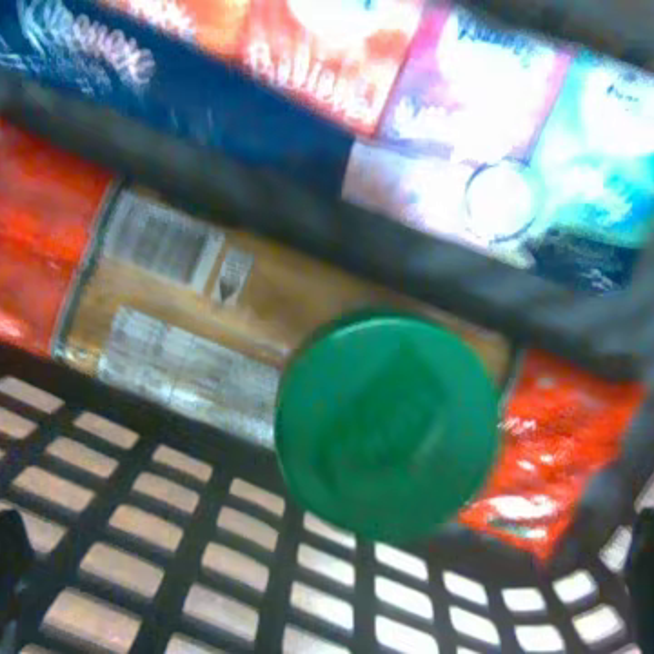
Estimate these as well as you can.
Tell me if the green cap at (387, 400) is further right than the fingers. True or false?
=> True
How much more must the gripper move forward for its fingers to be level with the green cap at (387, 400) (millimeters)? Reply in plain English.
=> Around 67 mm to go.
